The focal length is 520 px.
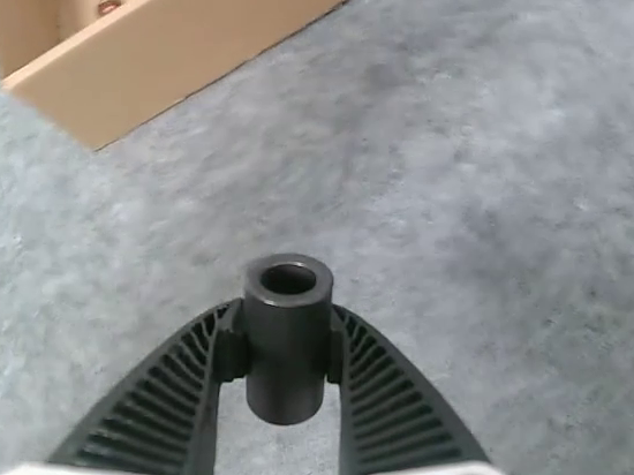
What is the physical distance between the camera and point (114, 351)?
0.27 metres

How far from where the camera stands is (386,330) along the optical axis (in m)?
0.23

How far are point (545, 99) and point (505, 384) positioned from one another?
0.13m

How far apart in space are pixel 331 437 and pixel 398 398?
0.14 m

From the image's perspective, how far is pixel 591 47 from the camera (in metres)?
0.24

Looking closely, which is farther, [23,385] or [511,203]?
[23,385]

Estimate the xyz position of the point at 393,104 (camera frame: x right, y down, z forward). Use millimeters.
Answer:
(40, -69, 267)

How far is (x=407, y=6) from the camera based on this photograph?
287 mm

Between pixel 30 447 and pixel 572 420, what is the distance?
249 mm

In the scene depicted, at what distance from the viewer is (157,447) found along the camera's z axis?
3.25 inches

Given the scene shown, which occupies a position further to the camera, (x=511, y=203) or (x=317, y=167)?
(x=317, y=167)

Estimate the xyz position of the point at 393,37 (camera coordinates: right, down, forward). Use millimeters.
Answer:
(42, -109, 282)

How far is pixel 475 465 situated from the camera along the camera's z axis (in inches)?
3.04

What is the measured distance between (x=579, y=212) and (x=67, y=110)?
10.43 inches

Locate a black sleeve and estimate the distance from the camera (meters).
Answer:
[286,334], 0.109 meters

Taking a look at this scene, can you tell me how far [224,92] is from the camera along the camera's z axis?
30.6cm

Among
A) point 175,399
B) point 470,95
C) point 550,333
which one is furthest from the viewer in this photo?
point 470,95

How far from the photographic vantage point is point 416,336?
22.3 centimetres
